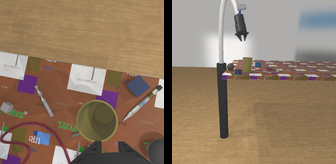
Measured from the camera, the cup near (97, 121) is 15.5 inches away.
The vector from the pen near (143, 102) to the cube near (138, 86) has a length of 1.6 inches.
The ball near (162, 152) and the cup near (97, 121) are 5.7 inches apart.
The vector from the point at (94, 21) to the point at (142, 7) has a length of 13.1 inches.
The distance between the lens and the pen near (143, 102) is 14.6 inches.
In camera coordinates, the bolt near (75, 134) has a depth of 15.9 inches.
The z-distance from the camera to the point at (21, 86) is 17.8 inches.
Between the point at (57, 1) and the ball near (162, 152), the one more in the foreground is the ball near (162, 152).
